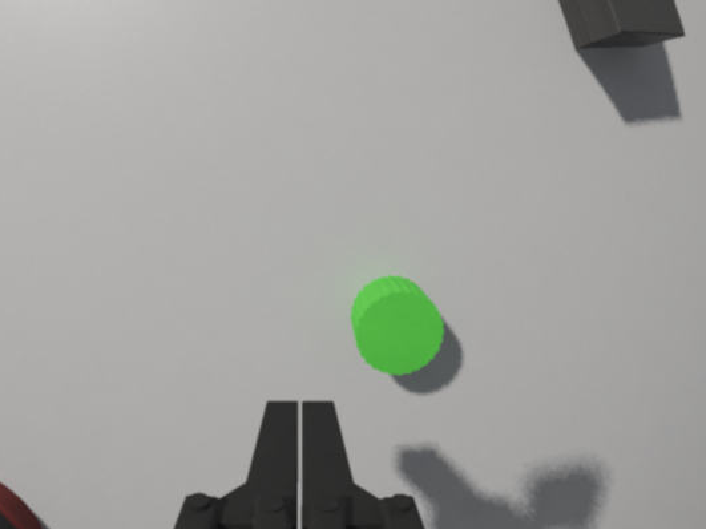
Is the cap on the left or right of the gripper as seen in the photo?
1. left 2. right

2.

Is point (592,141) on the gripper's right or left side?
1. left 2. right

2.

To aim the TCP right at the cap, is that up or down in the image?
1. up 2. down

1.

How far forward is point (592,141), measured from the fingertips along where the gripper points?
1. 101 millimeters 2. 66 millimeters 3. 154 millimeters 4. 236 millimeters

2.

Based on the wrist camera, what up or down move of the end effector aligns it with point (592,141)?
1. 106 millimeters down 2. 106 millimeters up

2.

Report the distance the cap lies ahead of the fingertips along the gripper's heading.
1. 104 millimeters 2. 48 millimeters 3. 22 millimeters

2.

